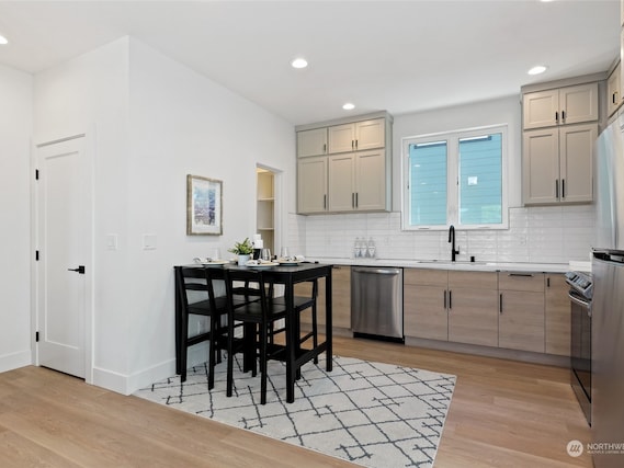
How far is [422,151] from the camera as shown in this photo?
4.82m

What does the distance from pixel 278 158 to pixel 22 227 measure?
9.36ft

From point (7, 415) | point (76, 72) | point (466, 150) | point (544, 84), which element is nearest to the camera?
point (7, 415)

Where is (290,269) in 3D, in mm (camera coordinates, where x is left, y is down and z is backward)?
(172, 271, -2843)

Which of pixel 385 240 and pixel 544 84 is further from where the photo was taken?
pixel 385 240

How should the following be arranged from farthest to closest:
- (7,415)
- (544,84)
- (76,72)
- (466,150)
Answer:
(466,150)
(544,84)
(76,72)
(7,415)

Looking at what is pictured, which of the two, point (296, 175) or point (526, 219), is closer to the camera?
point (526, 219)

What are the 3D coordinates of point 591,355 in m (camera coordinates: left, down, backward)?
(-1.55, 0.68, -2.12)

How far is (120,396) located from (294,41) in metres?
3.06

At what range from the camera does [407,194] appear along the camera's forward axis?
4.87m

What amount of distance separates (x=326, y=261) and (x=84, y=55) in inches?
130

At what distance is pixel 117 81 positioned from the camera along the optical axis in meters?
2.85

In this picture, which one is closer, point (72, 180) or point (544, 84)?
point (72, 180)

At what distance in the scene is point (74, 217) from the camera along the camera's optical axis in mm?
3121

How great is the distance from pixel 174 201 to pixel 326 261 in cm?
217

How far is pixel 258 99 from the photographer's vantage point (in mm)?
4204

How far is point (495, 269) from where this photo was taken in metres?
3.73

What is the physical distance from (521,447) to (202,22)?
3.44 metres

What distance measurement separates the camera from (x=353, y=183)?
486cm

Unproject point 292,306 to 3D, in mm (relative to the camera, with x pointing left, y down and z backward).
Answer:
(146, 527, -2682)

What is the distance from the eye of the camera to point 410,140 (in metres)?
4.84

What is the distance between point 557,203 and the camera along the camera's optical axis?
3.85 metres

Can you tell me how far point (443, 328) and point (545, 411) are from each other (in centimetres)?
139
